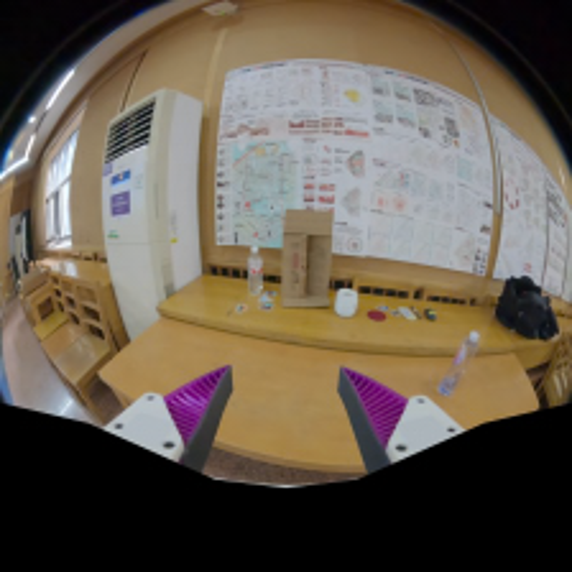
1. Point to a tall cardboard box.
column 307, row 259
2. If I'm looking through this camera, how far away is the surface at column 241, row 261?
129.0cm.
